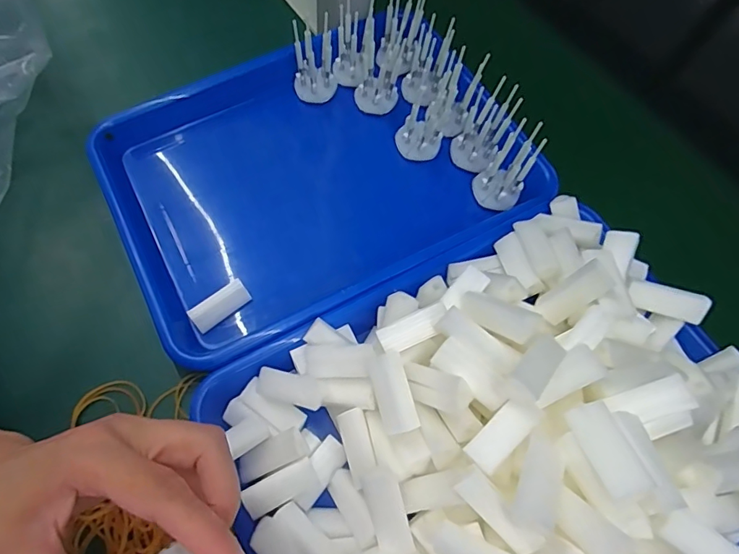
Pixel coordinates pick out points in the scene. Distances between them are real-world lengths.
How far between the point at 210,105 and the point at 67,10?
9.65 inches

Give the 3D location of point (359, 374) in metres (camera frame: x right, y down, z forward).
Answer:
(-0.007, 0.061, 0.300)

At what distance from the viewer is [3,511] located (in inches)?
7.05

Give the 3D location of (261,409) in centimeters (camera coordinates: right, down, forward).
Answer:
(-7.2, 8.7, 31.2)

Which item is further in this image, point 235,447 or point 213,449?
point 235,447

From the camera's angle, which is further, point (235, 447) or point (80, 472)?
point (235, 447)

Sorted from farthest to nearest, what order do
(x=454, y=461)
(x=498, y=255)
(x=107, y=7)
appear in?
(x=107, y=7) → (x=498, y=255) → (x=454, y=461)

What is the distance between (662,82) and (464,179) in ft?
4.30

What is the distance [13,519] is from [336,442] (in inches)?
6.93

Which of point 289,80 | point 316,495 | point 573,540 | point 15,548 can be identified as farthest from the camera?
point 289,80

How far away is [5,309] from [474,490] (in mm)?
354

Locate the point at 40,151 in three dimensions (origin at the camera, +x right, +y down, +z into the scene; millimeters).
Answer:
(-300, -114, 411)

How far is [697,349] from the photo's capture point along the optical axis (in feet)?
1.14

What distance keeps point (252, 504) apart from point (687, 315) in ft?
0.98

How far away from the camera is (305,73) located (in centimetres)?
43.4

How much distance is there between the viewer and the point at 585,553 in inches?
9.19

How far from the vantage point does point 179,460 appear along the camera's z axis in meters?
0.20

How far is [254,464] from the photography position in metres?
0.29

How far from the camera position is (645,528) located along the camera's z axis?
0.24 meters

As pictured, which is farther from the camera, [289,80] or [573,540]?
[289,80]

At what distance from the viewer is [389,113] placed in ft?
1.46

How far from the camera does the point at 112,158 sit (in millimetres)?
397

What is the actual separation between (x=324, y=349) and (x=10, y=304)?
249mm
